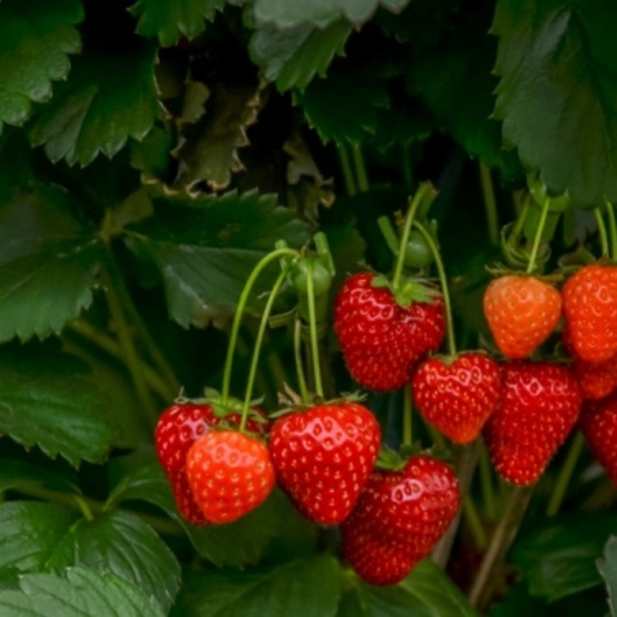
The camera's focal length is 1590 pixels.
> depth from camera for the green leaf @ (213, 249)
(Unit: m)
0.52 metres.
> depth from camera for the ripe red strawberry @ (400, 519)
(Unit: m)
0.48 metres.
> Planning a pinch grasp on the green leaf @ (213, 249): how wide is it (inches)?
2 inches.
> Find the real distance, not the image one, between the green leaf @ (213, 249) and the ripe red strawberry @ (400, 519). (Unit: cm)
11 centimetres.
